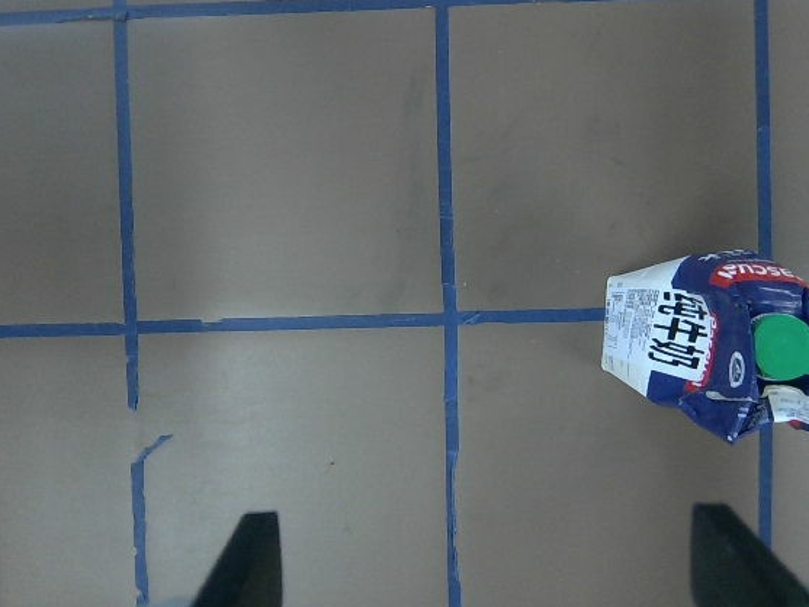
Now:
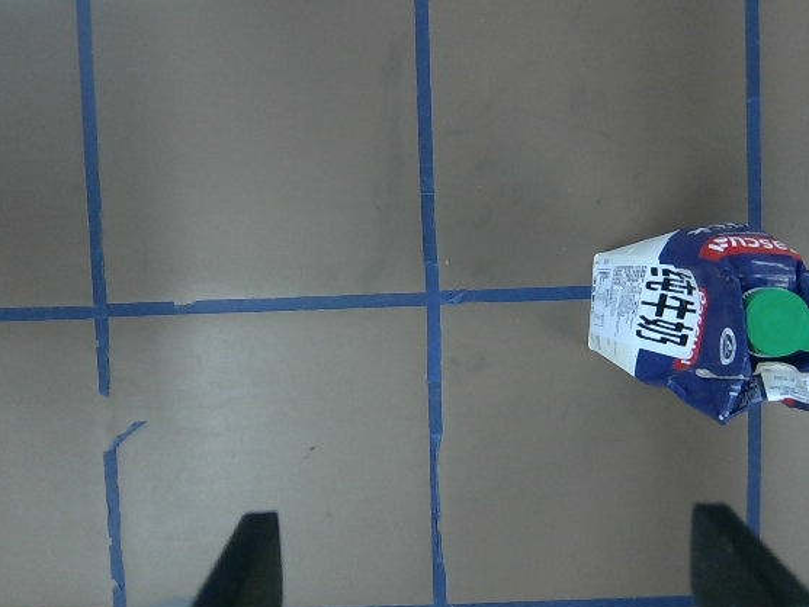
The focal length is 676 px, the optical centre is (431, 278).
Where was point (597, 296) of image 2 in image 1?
[611, 318]
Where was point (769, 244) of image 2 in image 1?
[776, 272]
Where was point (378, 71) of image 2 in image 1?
[400, 100]
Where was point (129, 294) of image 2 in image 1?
[159, 311]
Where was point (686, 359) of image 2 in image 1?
[697, 381]
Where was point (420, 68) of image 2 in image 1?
[440, 98]
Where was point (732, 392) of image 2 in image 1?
[741, 414]
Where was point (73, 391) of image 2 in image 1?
[103, 405]
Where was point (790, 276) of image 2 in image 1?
[796, 303]
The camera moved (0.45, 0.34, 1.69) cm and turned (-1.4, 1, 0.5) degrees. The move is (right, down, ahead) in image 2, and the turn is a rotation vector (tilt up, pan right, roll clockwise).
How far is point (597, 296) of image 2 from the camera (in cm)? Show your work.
Match in image 1: (611, 318)
Lens distortion: small
Corrected for the turn = (611, 318) rotated by (1.4, -1, -0.5) degrees = (598, 300)
Parallax in y = 300 - 296 = 4 px, too small to triangulate
Depth ≈ 48.0 cm
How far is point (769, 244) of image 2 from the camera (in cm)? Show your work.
Match in image 1: (776, 272)
Lens distortion: small
Corrected for the turn = (776, 272) rotated by (1.4, -1, -0.5) degrees = (761, 253)
Parallax in y = 253 - 244 = 9 px, too small to triangulate
Depth ≈ 33.3 cm
